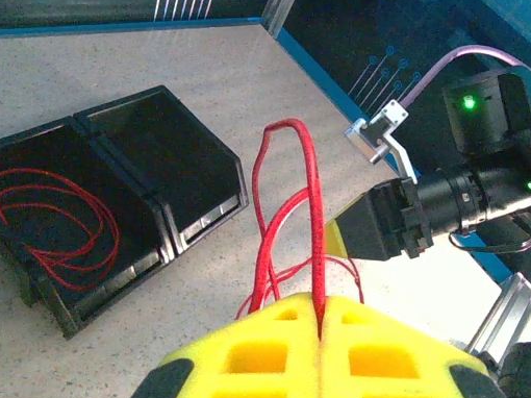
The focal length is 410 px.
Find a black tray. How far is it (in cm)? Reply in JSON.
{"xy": [153, 137], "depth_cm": 53.9}
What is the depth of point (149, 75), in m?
0.624
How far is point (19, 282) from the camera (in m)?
0.375
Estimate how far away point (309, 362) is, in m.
0.064
